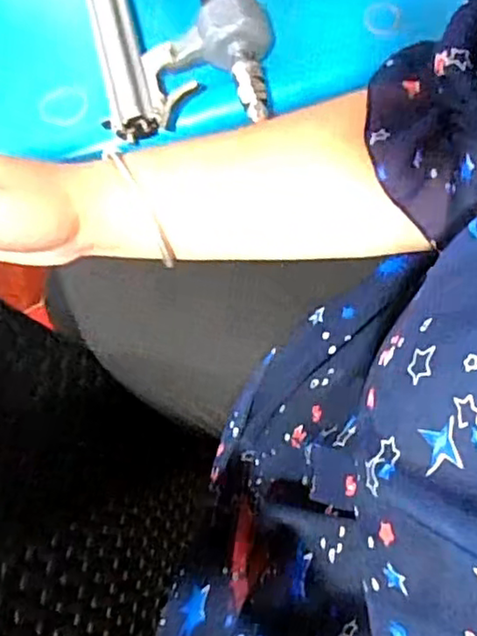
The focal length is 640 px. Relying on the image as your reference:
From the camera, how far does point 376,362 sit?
282 millimetres

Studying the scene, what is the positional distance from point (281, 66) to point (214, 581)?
42.5 centimetres

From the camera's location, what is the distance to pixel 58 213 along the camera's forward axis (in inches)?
12.48

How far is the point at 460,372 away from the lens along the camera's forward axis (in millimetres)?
222

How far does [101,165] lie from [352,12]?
0.33 metres

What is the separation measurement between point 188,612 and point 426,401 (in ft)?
1.09

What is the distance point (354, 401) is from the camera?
15.28 inches

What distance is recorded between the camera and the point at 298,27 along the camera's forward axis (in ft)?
1.82

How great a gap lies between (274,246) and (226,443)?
6.22 inches

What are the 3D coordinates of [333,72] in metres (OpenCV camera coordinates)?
(0.084, -0.209, 0.544)

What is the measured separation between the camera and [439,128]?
31.4 cm

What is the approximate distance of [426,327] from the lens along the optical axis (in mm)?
255

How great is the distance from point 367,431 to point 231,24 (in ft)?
1.18

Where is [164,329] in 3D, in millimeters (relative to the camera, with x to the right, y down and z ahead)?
(-49, 8, 462)

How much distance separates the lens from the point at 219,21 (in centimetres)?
49.5

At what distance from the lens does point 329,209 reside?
36.0cm

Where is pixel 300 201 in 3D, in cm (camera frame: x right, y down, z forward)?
(3.6, -6.5, 35.7)
